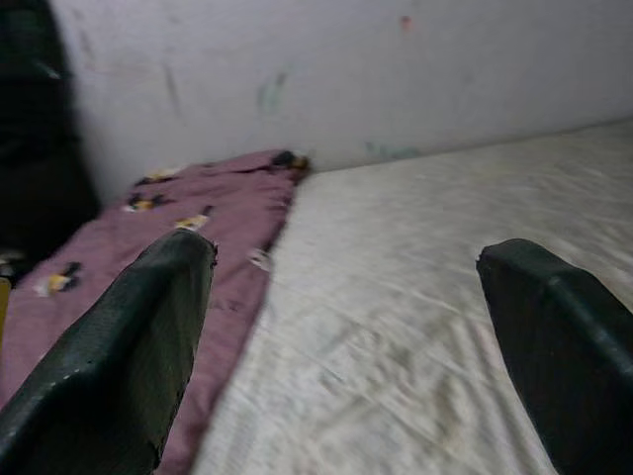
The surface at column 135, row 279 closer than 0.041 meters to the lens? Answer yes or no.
no

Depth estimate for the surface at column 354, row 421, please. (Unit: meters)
0.443 meters

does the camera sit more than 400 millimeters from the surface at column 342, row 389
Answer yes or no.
yes

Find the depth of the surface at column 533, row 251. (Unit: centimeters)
8.8 centimeters

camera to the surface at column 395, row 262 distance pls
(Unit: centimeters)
72.6 centimeters

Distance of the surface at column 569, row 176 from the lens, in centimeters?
92.0 centimeters

